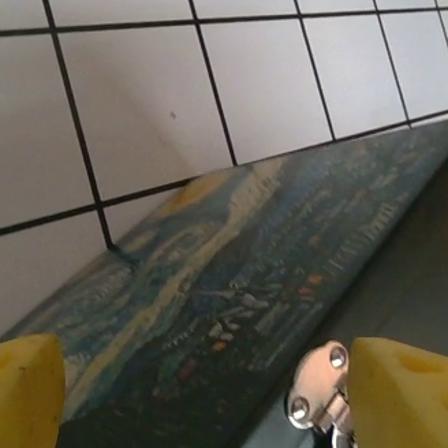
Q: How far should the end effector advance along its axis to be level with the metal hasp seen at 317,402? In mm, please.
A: In the pointing direction, the distance still to close between the jaws and the metal hasp seen at 317,402 is 18mm.
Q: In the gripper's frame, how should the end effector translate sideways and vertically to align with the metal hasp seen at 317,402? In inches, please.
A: The sideways and vertical offset from the gripper's axis to the metal hasp seen at 317,402 is 1.0in right and 1.2in down.
